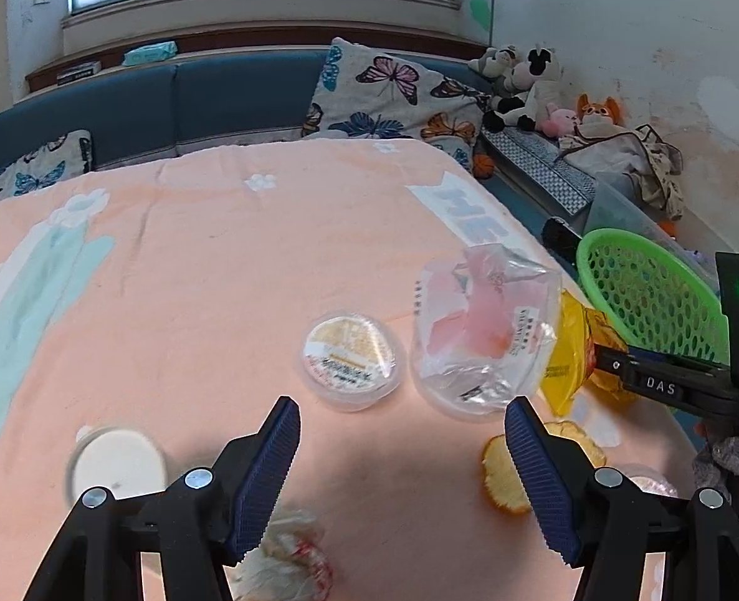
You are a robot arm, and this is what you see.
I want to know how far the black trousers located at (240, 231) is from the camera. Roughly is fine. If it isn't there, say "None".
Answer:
None
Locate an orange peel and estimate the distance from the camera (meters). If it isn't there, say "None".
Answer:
(501, 474), 0.20 m
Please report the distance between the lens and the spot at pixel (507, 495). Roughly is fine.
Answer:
0.19 m
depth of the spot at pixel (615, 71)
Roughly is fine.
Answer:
0.89 m
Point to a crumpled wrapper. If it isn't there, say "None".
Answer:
(289, 568)
